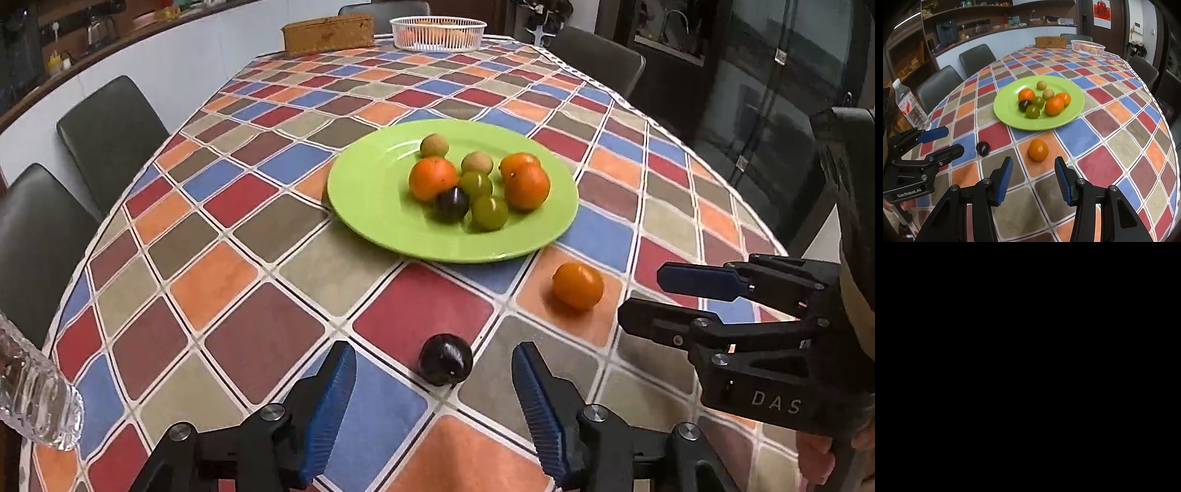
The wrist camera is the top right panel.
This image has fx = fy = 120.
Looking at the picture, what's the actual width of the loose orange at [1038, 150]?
It's about 3.1 centimeters across.
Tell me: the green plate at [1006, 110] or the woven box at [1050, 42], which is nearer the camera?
That's the green plate.
